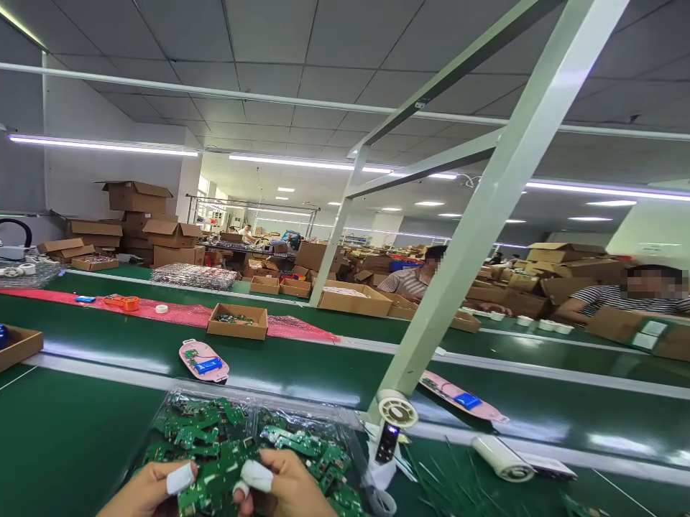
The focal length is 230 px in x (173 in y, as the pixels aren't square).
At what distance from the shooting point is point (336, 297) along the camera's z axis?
1.295 metres

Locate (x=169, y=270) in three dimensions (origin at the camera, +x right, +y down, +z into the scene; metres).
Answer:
(-1.008, 0.100, 1.108)

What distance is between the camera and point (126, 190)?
197.4 centimetres

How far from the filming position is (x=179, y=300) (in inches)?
42.44

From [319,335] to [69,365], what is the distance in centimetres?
82.3

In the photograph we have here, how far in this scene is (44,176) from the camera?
127.5 centimetres

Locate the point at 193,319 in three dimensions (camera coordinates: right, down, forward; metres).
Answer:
(-0.558, 0.324, 0.748)

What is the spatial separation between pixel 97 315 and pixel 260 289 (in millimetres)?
859

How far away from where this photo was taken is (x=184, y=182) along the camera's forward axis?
2.958 m

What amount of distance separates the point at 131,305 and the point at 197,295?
443mm

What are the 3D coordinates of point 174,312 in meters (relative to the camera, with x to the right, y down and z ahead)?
(-0.652, 0.301, 0.743)

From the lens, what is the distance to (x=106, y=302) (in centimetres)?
64.2

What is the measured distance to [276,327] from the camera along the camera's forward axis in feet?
2.912

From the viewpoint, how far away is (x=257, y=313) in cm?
89.3

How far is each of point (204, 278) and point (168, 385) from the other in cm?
85.6

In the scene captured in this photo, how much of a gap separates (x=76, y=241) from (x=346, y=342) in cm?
179.2

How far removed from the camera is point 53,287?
25.80 inches

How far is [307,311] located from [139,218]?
270.0cm
